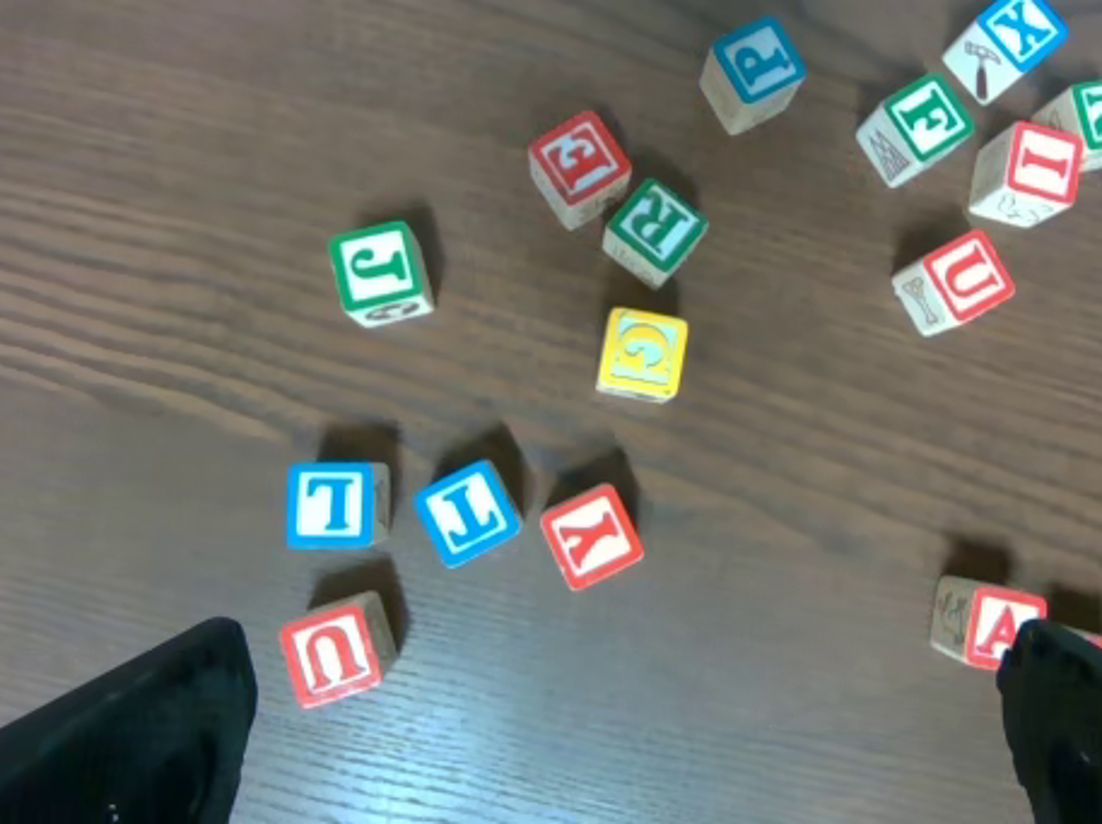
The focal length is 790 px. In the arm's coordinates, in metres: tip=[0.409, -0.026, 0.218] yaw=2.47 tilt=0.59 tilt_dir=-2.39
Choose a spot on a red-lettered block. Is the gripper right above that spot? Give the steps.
Red-lettered block: at (591, 533)
Where the gripper would land: (563, 548)
Gap right in the image ≈ 0.010 m
Gap up in the image ≈ 0.005 m
Image right, in the arm's axes = (cos(yaw), sin(yaw)) = (cos(2.47), sin(2.47)) = (-0.783, 0.622)
Image up, in the arm's axes = (-sin(yaw), cos(yaw)) = (-0.622, -0.783)
Move = gap right · image right + gap up · image up = 0.010 · (-0.783, 0.622) + 0.005 · (-0.622, -0.783) = (-0.011, 0.002) m
Goal = tip + move = (0.409, -0.026) + (-0.011, 0.002) = (0.398, -0.024) m
Length of the move = √((-0.011)² + 0.002²) = 0.011 m
Lined up (within 0.02 m)? 0.011 < 0.02, so yes
